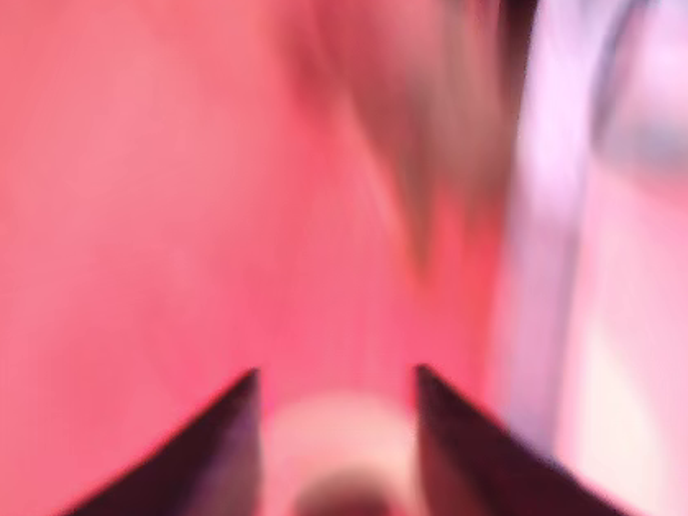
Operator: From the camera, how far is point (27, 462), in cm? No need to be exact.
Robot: Depth: 28 cm.
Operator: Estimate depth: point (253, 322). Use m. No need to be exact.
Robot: I'd estimate 0.31 m.
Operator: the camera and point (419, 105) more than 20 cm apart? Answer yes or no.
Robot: yes
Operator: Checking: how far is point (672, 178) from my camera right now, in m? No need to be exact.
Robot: It's roughly 0.35 m from the lens.
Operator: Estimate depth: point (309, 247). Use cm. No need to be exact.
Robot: About 32 cm from the camera.
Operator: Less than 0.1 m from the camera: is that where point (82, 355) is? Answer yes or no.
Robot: no
